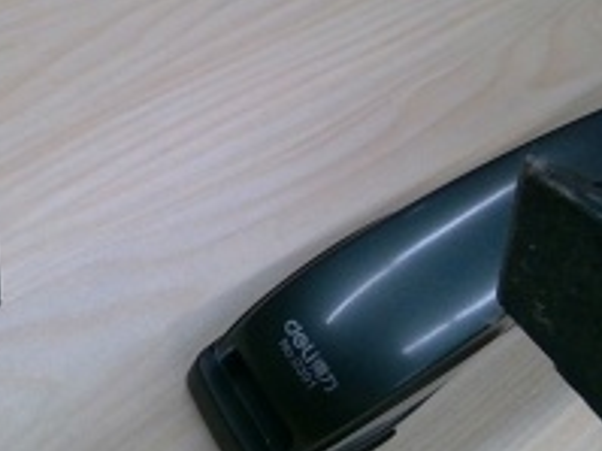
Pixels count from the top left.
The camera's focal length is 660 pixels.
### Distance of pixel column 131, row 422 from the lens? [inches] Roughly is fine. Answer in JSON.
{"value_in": 8}

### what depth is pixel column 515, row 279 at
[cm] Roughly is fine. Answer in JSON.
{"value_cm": 11}

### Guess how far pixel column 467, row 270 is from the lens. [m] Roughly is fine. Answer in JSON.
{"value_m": 0.19}

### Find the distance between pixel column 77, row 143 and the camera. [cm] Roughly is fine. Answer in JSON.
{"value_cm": 25}

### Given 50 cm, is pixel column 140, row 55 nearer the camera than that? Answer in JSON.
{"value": true}

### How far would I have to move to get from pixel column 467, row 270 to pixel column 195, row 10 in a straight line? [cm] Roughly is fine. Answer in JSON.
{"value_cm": 19}

